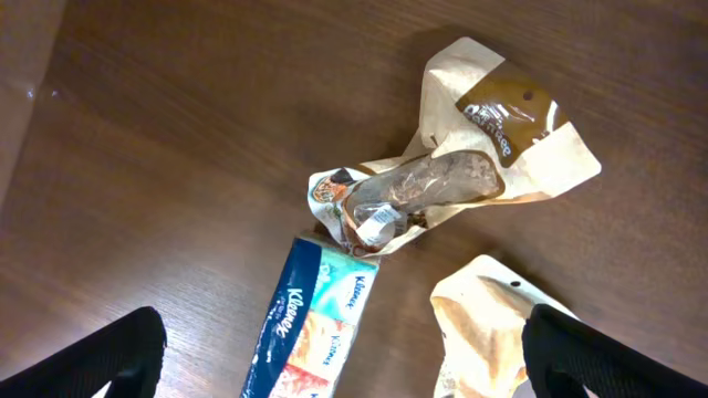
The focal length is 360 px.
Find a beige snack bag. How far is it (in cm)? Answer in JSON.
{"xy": [498, 153], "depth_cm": 28.4}
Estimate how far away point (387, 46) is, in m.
0.332
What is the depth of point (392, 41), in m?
0.331
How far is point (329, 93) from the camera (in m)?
0.341
